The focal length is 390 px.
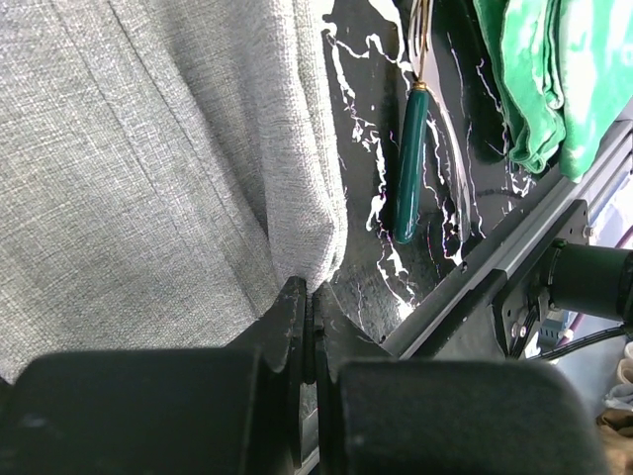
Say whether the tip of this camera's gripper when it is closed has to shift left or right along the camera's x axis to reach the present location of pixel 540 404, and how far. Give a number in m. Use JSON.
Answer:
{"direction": "right", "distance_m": 0.020}

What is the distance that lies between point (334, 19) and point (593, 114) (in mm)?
287

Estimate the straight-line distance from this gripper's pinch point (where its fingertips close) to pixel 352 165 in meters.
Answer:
0.08

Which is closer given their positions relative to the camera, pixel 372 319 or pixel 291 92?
pixel 291 92

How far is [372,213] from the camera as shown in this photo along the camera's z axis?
21.4 centimetres

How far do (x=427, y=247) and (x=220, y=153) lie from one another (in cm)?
15.2

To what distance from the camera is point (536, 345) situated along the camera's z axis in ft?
1.24

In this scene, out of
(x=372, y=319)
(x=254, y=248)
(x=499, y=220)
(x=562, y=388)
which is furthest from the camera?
(x=499, y=220)

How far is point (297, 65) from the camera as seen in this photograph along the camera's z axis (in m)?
0.13

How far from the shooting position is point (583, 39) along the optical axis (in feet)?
0.95

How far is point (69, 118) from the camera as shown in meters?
0.12

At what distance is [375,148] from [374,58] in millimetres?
47

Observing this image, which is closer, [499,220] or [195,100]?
[195,100]

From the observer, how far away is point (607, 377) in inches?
22.52

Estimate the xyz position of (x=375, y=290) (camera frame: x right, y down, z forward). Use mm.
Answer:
(33, 28, 223)

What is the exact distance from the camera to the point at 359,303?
0.709 ft

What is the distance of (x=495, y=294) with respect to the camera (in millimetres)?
316

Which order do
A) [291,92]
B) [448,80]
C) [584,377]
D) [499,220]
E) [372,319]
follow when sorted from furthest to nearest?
[584,377], [499,220], [448,80], [372,319], [291,92]

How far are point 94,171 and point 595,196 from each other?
0.52 metres

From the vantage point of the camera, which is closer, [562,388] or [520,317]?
[562,388]

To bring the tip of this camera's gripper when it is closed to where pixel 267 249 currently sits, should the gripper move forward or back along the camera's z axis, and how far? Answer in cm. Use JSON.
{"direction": "forward", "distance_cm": 2.4}

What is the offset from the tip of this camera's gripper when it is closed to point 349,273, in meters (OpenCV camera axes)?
(0.019, -0.002, 0.059)

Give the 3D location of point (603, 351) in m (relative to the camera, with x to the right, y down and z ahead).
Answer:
(0.410, 0.158, 0.546)

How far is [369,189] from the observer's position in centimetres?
21.1

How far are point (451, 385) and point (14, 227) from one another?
0.435ft

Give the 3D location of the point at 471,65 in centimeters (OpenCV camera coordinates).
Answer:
(10.5, -12.0, 26.1)
